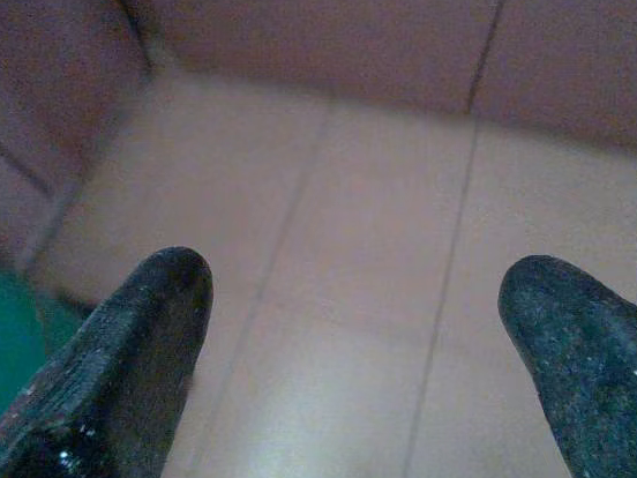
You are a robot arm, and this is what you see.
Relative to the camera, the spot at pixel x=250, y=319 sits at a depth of 792 mm.
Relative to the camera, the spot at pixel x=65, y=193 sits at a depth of 890 mm.
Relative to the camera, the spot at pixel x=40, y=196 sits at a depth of 841 mm.
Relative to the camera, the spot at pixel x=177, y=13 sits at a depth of 881 mm.
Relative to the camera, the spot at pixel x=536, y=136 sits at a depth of 875 mm.
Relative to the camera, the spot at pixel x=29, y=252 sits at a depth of 850 mm.
